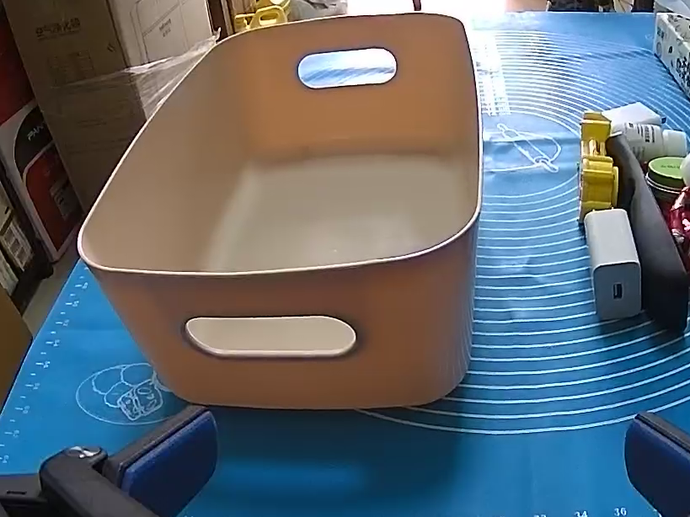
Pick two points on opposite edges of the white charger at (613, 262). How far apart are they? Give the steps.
Actual span ≈ 6.6 cm
Edges: (606, 209), (622, 318)
Span in the image = √((622 − 606)² + (318 − 209)²) = 110 px
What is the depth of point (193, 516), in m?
0.287
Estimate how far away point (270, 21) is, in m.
1.561
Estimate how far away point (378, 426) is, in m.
0.323
